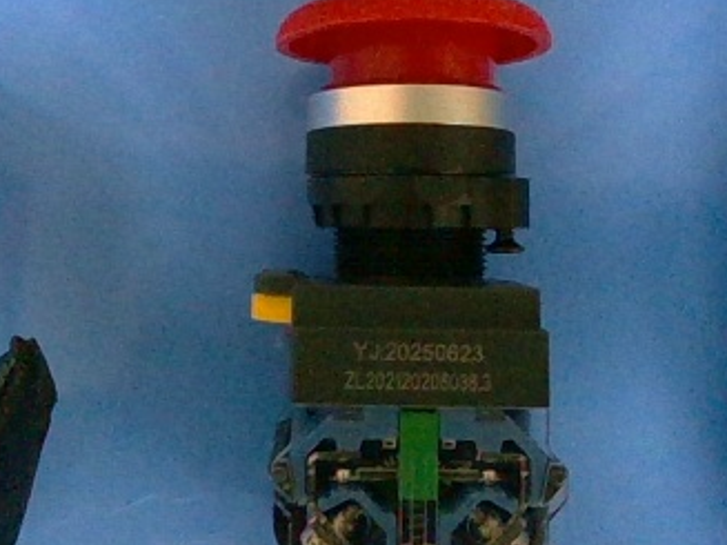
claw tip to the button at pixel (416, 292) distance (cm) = 0.9
